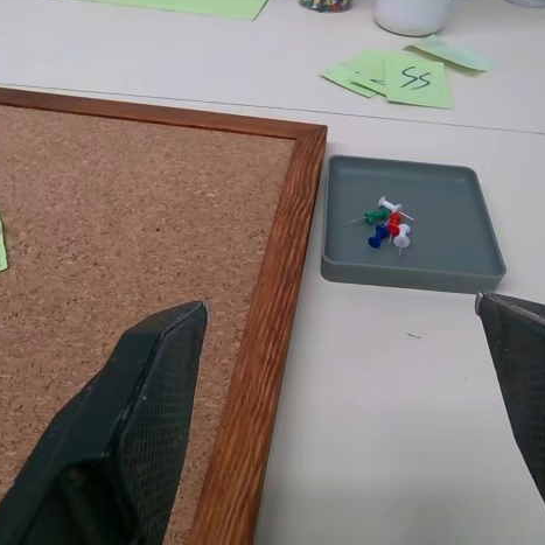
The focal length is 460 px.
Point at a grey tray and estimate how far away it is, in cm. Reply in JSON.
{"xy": [446, 219], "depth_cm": 25.1}
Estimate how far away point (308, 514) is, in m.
0.147
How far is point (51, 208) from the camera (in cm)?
22.7
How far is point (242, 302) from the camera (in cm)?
19.4
